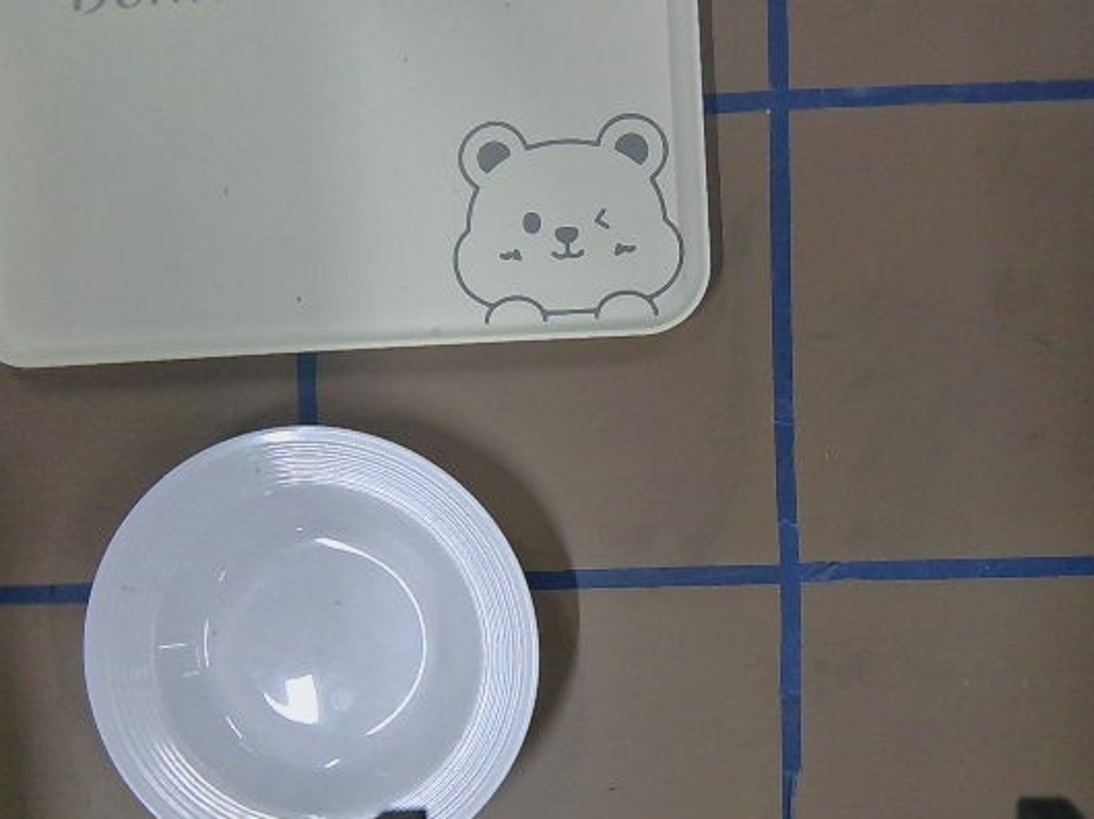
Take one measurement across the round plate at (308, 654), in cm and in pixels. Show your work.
Actual size ≈ 22.3 cm
Edges: (97, 725), (521, 575)
Apparent size = √((521 − 97)² + (725 − 575)²) = 450 px
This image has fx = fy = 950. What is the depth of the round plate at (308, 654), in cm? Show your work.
Depth = focal length × actual size / apparent size = 950 × 22.3 / 450 = 47.1 cm
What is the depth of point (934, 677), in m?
0.482
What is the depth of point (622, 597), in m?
0.484
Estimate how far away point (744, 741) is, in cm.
48.5
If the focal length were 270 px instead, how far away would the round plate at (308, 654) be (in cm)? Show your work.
Depth = focal length × actual size / apparent size = 270 × 22.3 / 450 = 13.4 cm
